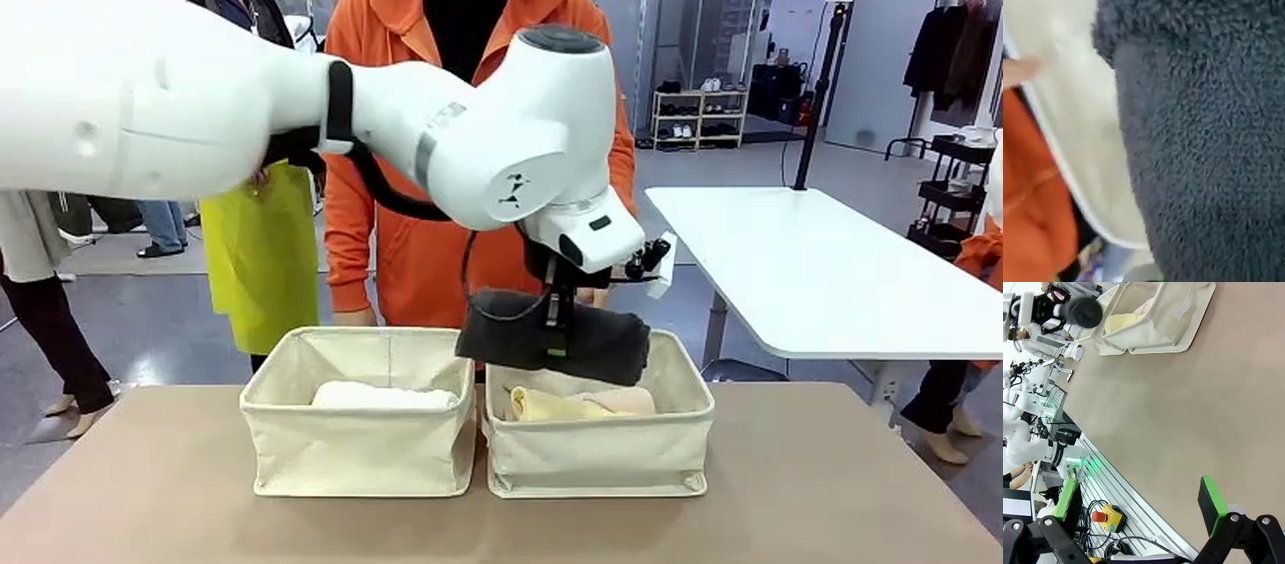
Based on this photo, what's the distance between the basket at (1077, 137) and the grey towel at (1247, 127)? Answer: That's roughly 27.7 cm.
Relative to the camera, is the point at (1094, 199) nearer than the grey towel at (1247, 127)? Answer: No
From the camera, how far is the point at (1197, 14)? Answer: 8.2 cm.
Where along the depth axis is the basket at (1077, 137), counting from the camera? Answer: Its depth is about 35.3 cm.
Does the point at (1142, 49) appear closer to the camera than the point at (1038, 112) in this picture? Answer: Yes
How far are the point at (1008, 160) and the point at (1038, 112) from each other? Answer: I'd say 30.5 cm.
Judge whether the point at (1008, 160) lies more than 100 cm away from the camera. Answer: No
